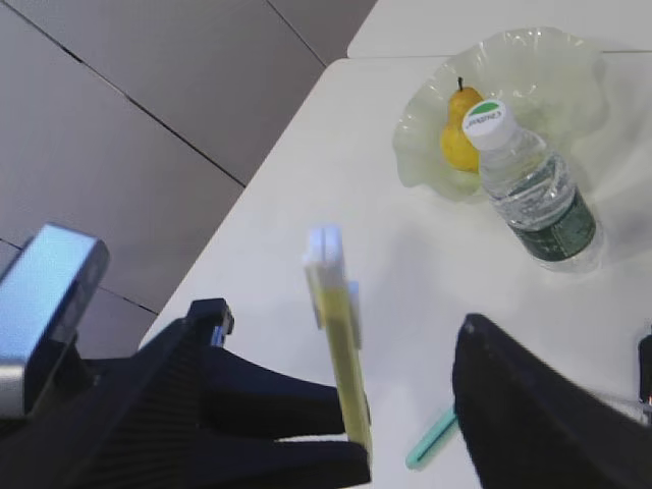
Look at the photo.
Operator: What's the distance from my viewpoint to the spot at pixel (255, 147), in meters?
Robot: 1.376 meters or so.
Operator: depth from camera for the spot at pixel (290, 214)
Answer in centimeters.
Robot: About 74.8 centimeters from the camera.
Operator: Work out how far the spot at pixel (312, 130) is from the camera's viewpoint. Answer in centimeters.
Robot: Looks like 83.6 centimeters.
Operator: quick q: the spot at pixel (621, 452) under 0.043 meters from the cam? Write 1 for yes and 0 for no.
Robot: 0
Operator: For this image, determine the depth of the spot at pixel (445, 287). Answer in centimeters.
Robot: About 50.6 centimeters.
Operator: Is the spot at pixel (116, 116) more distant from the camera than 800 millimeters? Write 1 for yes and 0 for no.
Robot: 1
